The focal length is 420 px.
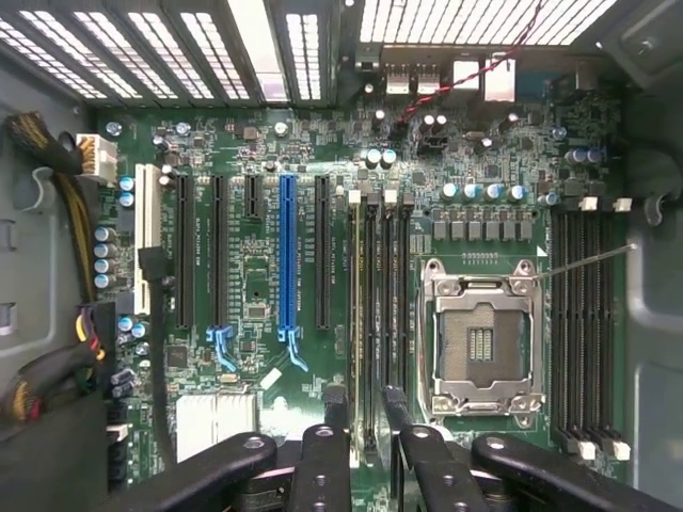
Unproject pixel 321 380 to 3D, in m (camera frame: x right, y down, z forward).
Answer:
(-0.011, 0.072, 0.253)

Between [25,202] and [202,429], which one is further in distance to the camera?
[202,429]

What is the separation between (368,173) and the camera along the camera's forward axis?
0.253 m

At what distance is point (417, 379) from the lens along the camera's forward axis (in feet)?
0.828

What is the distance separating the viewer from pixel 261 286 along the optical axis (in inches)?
9.94

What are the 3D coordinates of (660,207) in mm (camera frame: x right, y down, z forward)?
(180, -30, 234)

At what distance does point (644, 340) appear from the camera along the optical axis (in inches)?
9.66

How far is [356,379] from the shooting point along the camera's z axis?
0.250 m

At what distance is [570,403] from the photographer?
252 mm

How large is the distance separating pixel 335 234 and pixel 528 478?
18.1cm

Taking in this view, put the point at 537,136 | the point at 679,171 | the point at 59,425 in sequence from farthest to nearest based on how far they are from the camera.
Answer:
the point at 537,136
the point at 679,171
the point at 59,425

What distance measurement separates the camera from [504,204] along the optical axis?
25.6 cm

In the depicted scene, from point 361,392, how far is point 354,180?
0.415 feet

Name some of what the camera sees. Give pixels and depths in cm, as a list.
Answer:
- thin stick (358, 308): 25.0 cm
- empty processor socket (477, 341): 25.3 cm

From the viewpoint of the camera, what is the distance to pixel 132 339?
24.8 centimetres

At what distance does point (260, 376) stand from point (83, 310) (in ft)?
0.340

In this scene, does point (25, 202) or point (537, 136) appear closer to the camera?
point (25, 202)

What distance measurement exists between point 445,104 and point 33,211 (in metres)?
0.231
